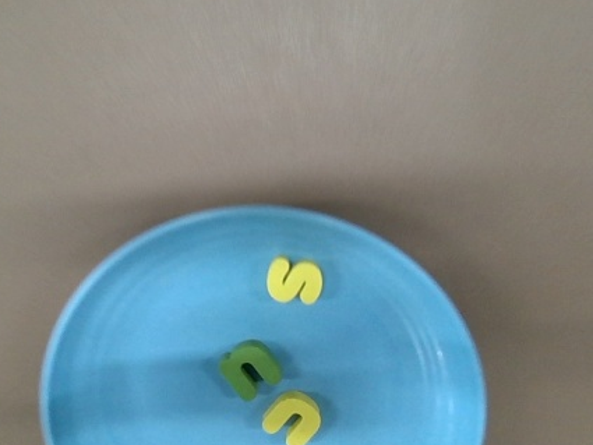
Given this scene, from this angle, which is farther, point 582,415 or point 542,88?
point 582,415

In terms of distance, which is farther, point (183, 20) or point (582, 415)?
point (582, 415)

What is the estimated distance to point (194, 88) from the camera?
22.7 cm

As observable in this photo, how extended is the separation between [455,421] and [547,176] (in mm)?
113

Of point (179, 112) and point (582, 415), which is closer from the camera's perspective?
point (179, 112)

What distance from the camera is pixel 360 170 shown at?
0.236m

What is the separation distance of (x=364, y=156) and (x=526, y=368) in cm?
12.6

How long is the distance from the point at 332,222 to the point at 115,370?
122 mm

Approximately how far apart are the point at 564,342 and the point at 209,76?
19.8 centimetres

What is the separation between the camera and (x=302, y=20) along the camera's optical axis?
0.733 feet

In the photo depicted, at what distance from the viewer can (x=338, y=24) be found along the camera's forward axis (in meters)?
0.224

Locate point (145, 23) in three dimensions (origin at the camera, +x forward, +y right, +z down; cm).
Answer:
(22.1, -6.1, -8.0)

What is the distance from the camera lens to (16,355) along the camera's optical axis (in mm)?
246

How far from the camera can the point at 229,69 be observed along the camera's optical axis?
0.226m

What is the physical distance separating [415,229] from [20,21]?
0.187 meters

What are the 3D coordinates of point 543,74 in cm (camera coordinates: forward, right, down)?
(23.1, 9.9, -5.9)

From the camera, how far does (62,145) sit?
0.229 meters

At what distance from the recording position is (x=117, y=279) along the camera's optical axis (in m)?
0.226

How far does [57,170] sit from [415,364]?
0.179 metres

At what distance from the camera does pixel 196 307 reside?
238mm

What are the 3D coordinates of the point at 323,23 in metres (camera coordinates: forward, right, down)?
(0.224, 0.010, -0.079)
